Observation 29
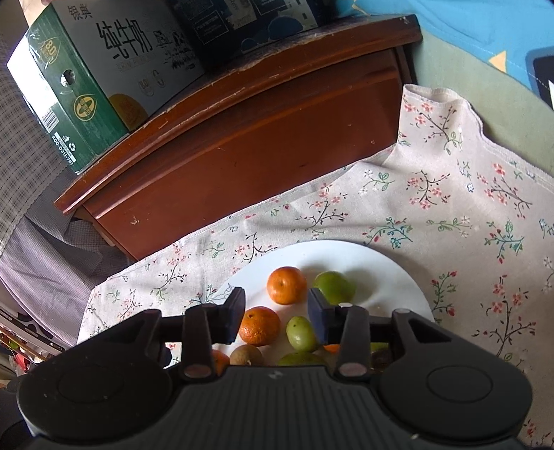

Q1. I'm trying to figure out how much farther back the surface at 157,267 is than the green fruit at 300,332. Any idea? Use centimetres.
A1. 16.4 cm.

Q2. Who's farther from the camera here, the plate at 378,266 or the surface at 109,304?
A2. The surface at 109,304.

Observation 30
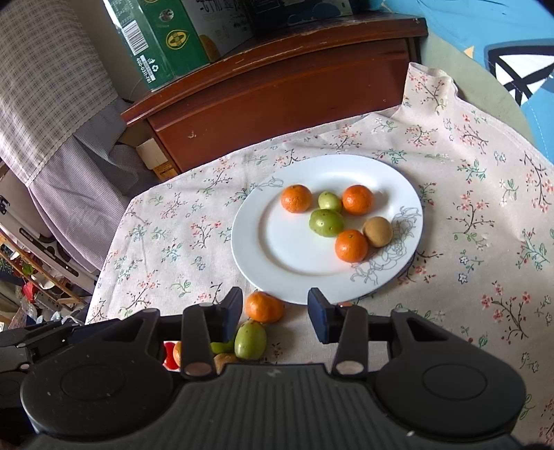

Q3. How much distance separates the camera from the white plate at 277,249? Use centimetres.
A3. 26.5 cm.

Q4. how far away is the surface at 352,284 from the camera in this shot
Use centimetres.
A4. 20.5 cm.

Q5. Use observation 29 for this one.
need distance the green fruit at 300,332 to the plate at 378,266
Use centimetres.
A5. 8.0 cm.

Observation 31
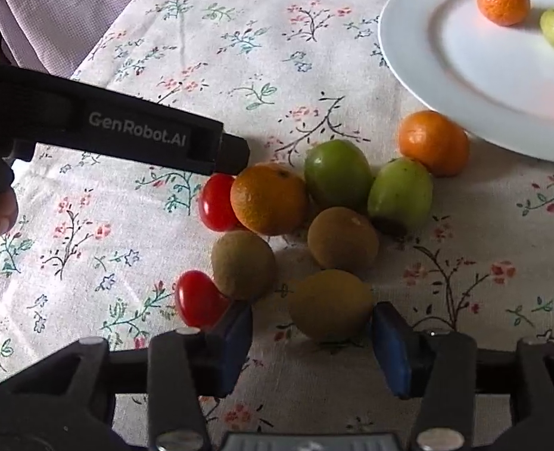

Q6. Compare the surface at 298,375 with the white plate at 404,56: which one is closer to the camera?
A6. The surface at 298,375.

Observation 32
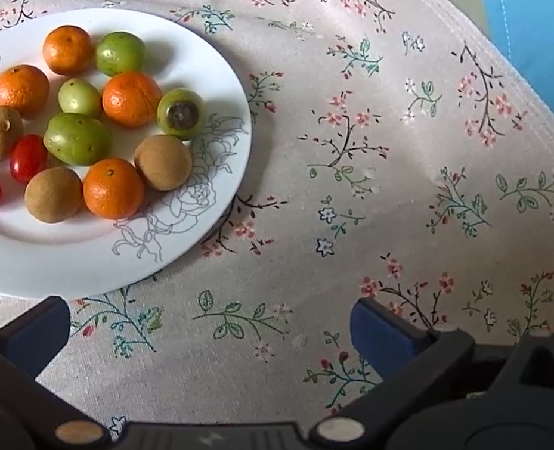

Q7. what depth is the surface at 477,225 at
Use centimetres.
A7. 25.0 cm.

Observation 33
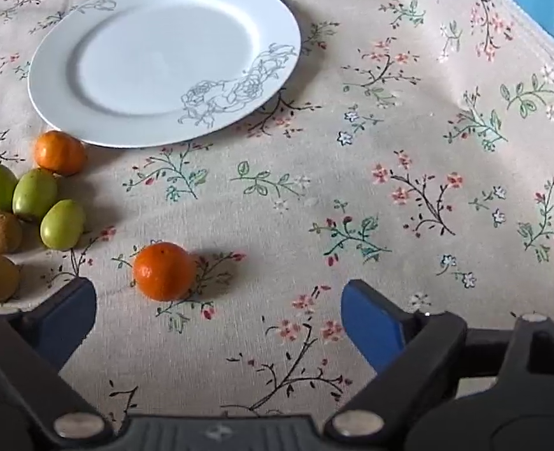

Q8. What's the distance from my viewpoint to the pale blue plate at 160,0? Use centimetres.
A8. 36.3 cm.

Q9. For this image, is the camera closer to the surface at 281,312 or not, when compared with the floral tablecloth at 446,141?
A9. Yes.

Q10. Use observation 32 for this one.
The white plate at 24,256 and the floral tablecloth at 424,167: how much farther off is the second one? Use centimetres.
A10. 8.2 cm.

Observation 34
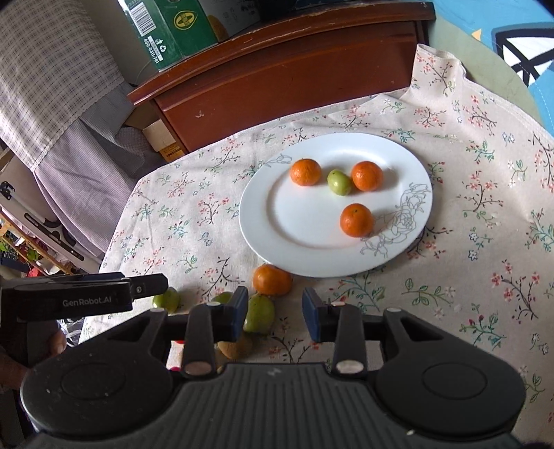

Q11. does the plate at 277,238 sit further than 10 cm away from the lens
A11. Yes.

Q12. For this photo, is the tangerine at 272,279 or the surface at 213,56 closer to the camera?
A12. The tangerine at 272,279.

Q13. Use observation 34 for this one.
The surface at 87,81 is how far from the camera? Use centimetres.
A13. 41.5 cm.

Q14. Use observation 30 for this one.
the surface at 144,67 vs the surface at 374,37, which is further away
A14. The surface at 144,67.

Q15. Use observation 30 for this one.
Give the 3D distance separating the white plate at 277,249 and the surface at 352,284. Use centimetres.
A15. 9.0 cm.

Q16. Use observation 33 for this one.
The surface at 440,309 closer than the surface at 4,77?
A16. Yes.

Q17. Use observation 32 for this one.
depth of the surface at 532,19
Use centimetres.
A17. 17.0 cm.

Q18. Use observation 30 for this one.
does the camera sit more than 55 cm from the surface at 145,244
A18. No.

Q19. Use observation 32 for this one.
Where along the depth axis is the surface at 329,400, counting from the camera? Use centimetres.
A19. 19.0 cm.

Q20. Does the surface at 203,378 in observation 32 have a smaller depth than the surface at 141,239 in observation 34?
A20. Yes.

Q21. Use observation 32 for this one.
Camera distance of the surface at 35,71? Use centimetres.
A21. 21.3 cm.

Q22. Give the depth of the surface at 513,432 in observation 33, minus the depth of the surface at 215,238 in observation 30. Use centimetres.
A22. -26.2 cm.

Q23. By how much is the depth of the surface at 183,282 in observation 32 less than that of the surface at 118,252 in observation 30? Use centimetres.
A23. 17.5 cm.

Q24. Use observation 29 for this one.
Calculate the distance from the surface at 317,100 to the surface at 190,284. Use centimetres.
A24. 24.8 cm.

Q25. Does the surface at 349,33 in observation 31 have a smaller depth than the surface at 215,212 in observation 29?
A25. Yes.

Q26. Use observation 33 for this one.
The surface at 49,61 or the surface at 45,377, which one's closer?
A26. The surface at 45,377.

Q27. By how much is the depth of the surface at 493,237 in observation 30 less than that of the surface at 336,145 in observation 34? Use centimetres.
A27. 12.3 cm.

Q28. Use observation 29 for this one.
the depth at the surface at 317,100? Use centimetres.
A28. 24.4 cm.

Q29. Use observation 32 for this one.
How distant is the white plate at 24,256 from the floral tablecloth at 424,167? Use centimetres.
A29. 23.0 cm.

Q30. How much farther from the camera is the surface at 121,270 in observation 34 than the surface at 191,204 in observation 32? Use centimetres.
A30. 11.6 cm.

